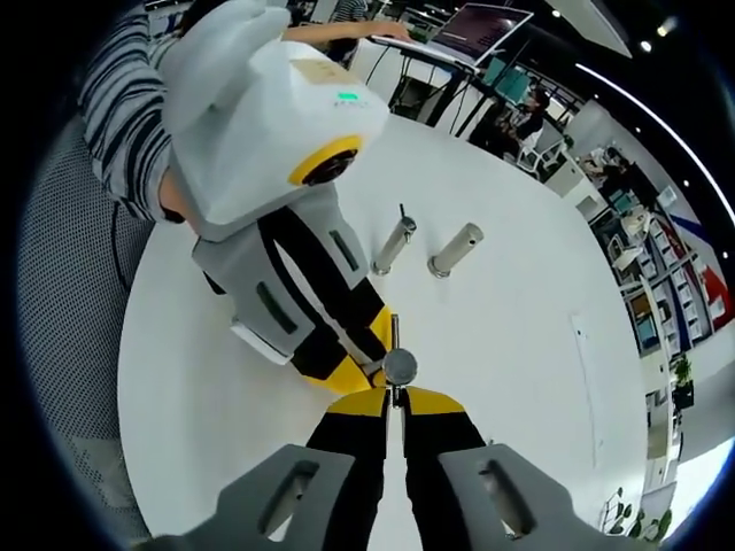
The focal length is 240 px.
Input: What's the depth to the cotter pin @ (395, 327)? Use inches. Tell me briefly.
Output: The cotter pin @ (395, 327) lies at roughly 5.8 inches from the camera.
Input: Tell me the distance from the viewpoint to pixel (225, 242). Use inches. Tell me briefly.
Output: The estimated depth of pixel (225, 242) from the camera is 3.2 inches.
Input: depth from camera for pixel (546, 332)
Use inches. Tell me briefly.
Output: Pixel (546, 332) sits 10.7 inches from the camera.
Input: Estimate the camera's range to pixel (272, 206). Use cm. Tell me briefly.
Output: From where the picture was taken, pixel (272, 206) is about 8.9 centimetres away.
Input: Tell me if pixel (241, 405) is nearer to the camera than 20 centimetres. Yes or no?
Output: Yes.
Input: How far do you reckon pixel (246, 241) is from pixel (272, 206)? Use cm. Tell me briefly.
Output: A string stretched from pixel (246, 241) to pixel (272, 206) would measure 1.9 centimetres.
